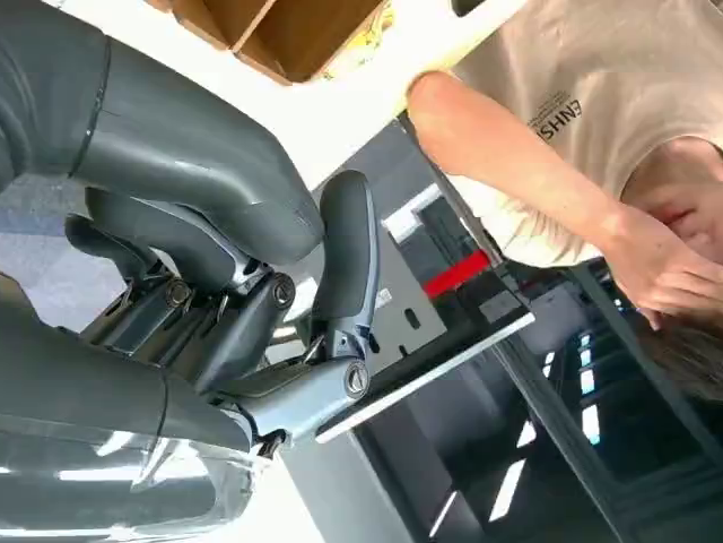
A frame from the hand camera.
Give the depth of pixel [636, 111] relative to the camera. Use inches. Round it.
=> approx. 24 in
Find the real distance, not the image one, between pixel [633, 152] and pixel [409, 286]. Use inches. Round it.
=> approx. 20 in
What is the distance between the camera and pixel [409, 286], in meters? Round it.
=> approx. 1.04 m
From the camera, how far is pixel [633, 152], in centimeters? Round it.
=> approx. 61 cm
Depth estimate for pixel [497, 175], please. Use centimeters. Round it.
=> approx. 54 cm
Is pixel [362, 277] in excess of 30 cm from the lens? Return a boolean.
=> false
